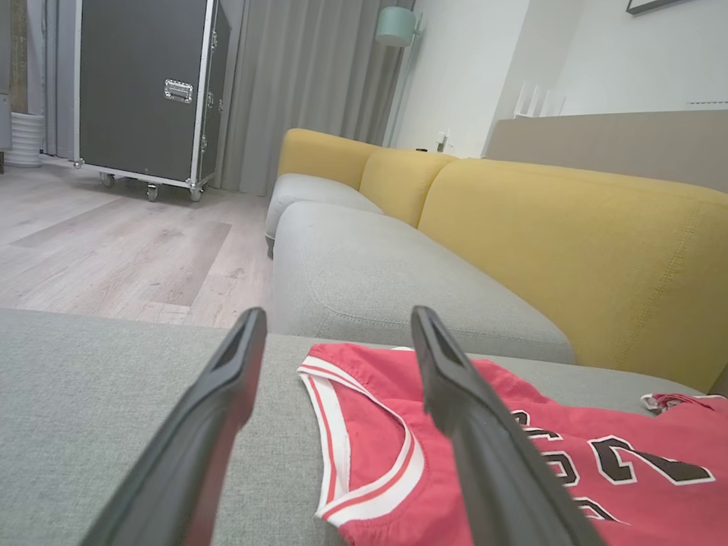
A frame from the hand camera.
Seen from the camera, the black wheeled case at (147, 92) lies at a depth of 2079 millimeters.
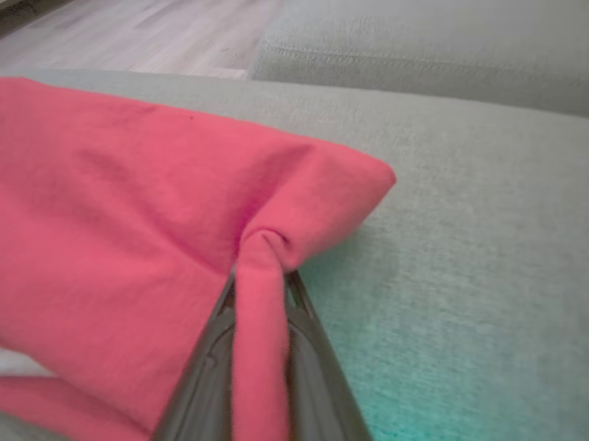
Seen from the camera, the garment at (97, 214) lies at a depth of 106 millimeters.
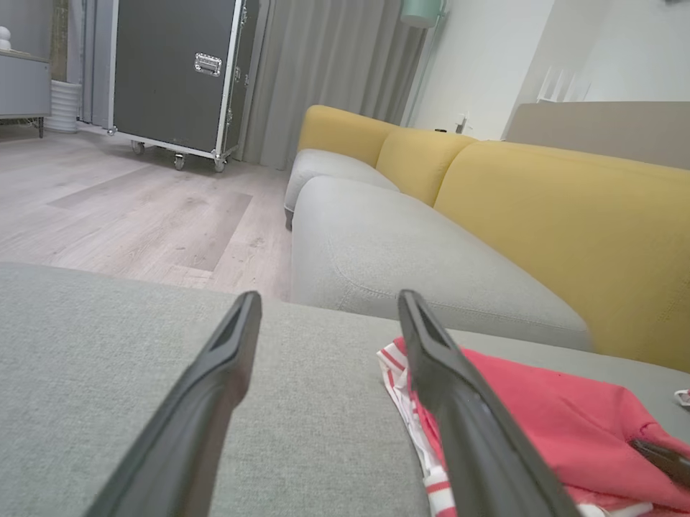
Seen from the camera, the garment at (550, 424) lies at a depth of 232 millimeters.
